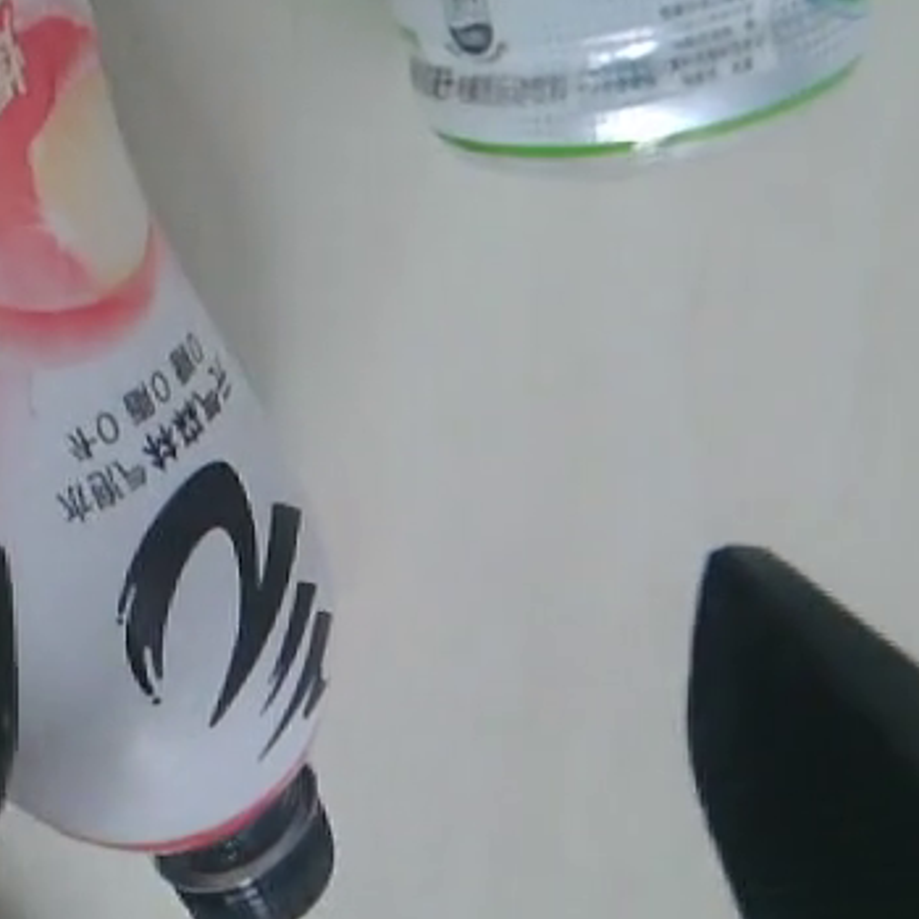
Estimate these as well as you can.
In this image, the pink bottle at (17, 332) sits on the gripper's left.
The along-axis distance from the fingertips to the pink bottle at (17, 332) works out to 5.3 centimetres.
